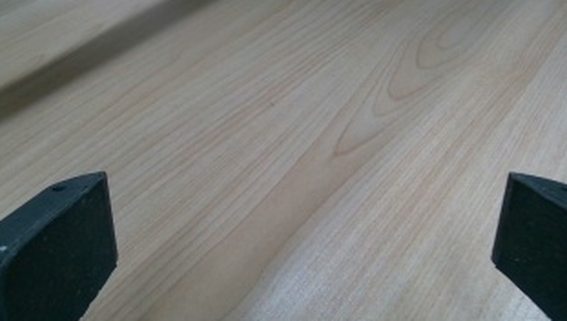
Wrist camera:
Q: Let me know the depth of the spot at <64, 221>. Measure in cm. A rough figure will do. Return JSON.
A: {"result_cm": 8}
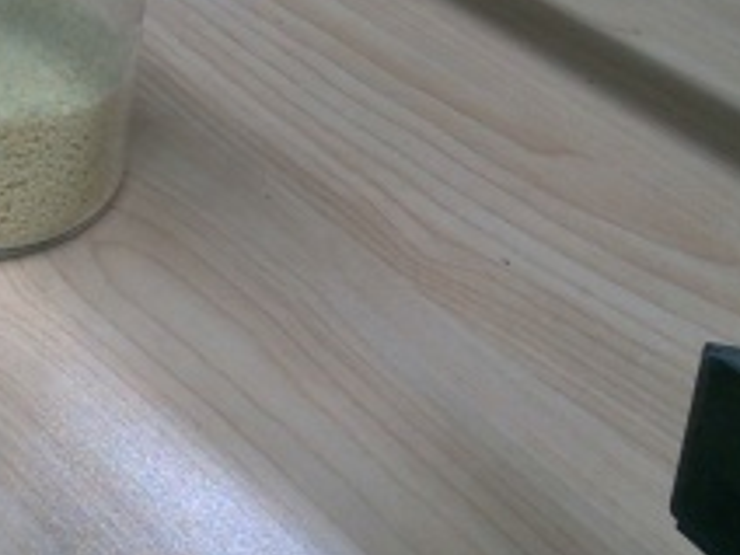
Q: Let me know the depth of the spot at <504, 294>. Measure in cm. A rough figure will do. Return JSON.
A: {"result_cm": 17}
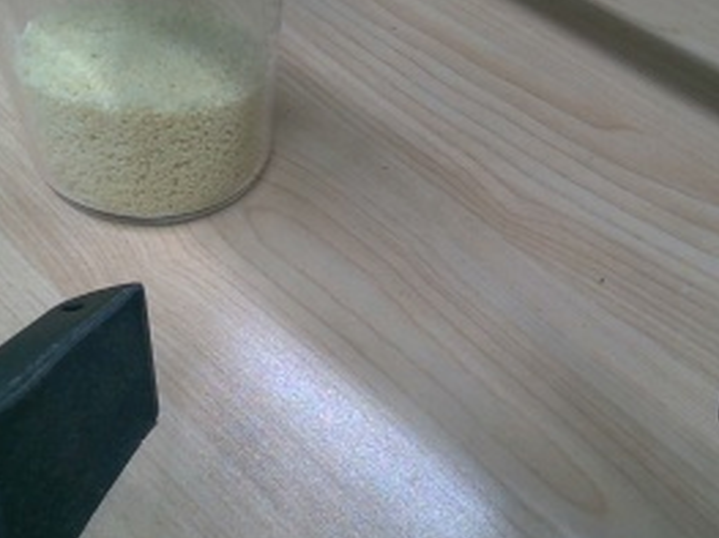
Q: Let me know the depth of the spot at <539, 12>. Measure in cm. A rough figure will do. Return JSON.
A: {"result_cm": 25}
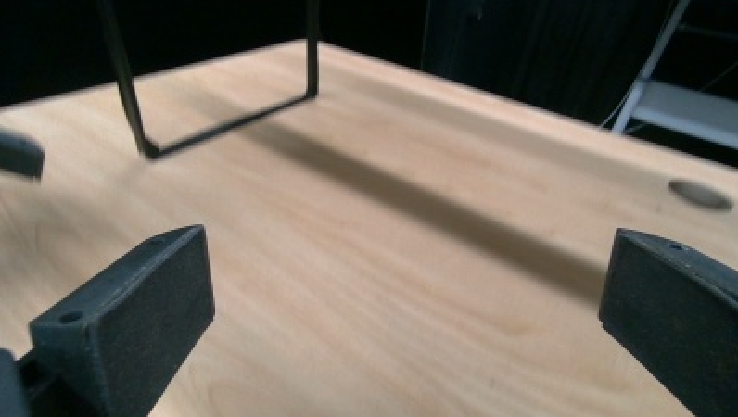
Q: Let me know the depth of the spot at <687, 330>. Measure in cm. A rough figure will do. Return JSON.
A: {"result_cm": 7}
